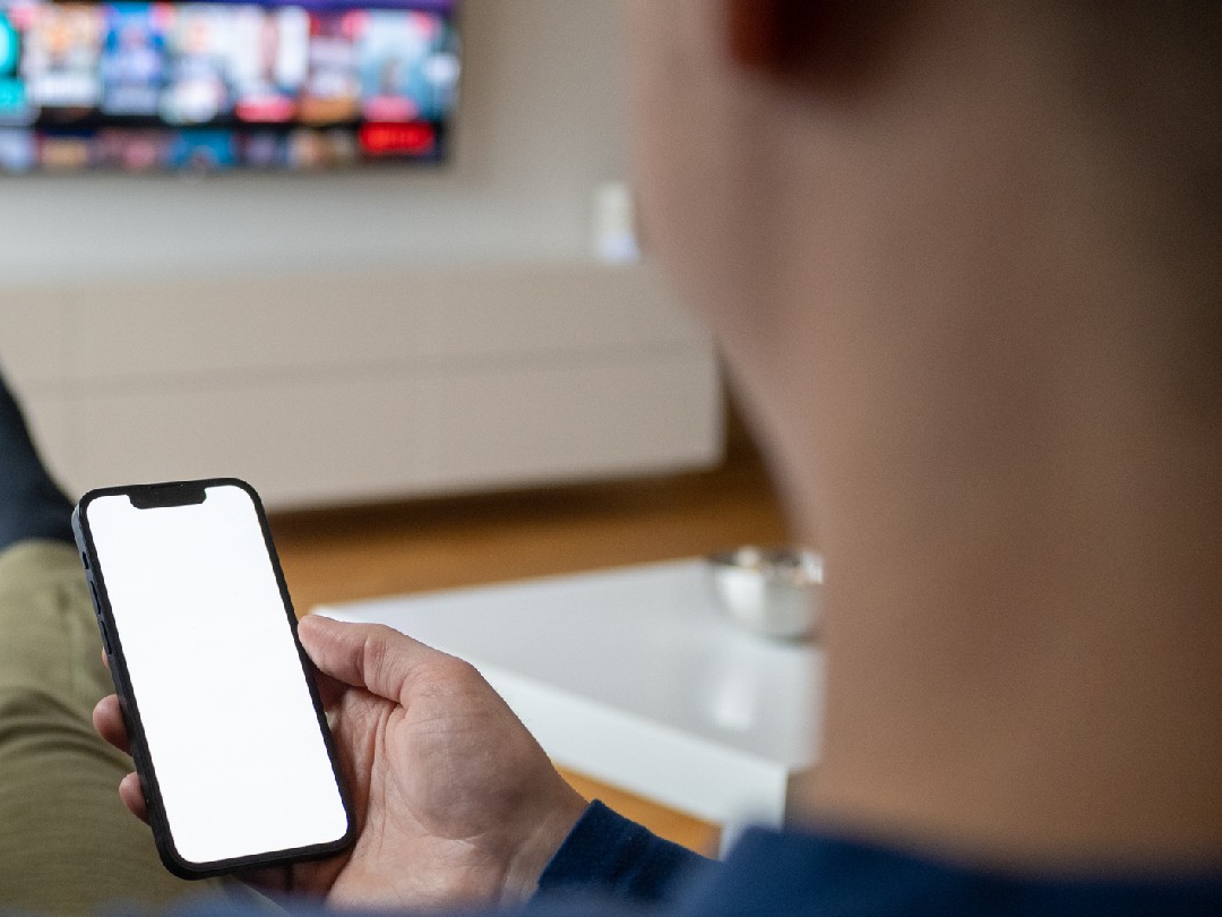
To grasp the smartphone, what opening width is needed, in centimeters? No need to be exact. approximately 7 cm
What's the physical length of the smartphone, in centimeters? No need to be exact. approximately 15 cm
